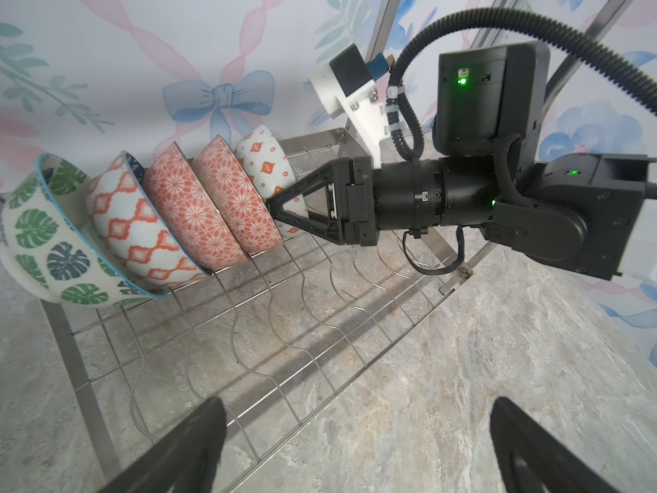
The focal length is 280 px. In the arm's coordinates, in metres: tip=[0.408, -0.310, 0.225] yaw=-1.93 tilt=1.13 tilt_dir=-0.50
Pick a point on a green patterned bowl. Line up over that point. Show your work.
Green patterned bowl: pixel (53, 255)
Going straight down, the gripper lands at: (294, 452)
Offset right in the picture ≈ -0.173 m
Offset up in the picture ≈ 0.087 m
Picture right, in the arm's axes = (cos(yaw), sin(yaw)) = (cos(-1.93), sin(-1.93)) = (-0.352, -0.936)
Picture up, in the arm's axes = (-sin(yaw), cos(yaw)) = (0.936, -0.352)
Move = offset right × picture right + offset up × picture up = -0.173 × (-0.352, -0.936) + 0.087 × (0.936, -0.352) = (0.142, 0.131) m
New position = tip + move = (0.408, -0.310) + (0.142, 0.131) = (0.550, -0.179) m
Length of the move = √(0.142² + 0.131²) = 0.193 m
Lined up before the move (within 0.02 m)? 0.193 ≥ 0.02, so no
